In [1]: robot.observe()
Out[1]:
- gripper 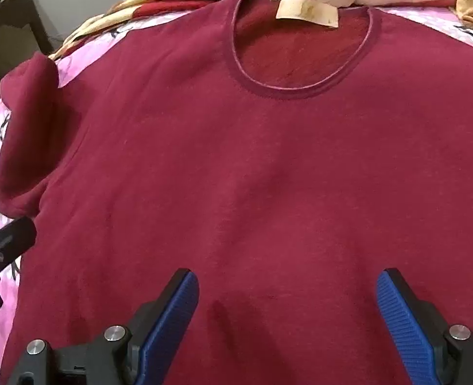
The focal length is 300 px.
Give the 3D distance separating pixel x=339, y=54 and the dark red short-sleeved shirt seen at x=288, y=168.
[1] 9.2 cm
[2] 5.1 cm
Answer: [1]
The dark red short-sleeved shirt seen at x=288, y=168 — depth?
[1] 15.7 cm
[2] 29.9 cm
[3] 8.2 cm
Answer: [1]
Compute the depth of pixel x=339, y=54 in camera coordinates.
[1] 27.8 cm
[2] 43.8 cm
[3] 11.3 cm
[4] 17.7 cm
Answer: [4]
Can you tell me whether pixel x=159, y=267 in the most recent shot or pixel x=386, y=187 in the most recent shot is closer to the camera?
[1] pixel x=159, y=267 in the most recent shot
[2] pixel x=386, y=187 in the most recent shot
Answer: [2]
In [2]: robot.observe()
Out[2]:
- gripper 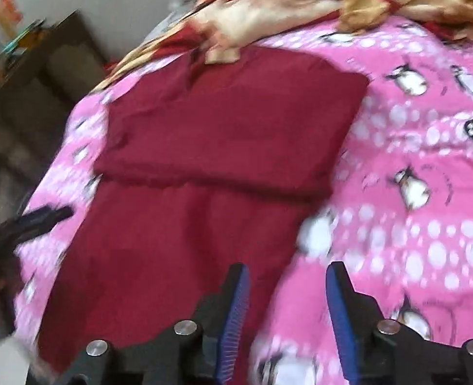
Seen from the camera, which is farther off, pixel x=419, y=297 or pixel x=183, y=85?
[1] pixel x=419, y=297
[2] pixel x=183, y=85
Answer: [2]
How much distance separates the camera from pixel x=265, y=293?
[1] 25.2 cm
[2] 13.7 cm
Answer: [1]
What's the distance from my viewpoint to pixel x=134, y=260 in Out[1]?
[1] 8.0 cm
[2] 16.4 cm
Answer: [2]
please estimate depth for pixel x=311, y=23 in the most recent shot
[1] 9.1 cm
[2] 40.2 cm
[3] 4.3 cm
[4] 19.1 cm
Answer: [2]
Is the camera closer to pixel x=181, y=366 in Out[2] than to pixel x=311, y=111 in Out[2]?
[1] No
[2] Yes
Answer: [2]
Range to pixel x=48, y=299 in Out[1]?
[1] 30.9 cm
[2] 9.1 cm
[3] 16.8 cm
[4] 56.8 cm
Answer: [3]
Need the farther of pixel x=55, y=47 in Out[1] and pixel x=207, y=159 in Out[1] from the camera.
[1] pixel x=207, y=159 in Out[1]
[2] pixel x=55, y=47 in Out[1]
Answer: [2]
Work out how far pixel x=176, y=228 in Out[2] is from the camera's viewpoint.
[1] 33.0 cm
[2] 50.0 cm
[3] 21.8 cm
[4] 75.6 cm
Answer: [1]
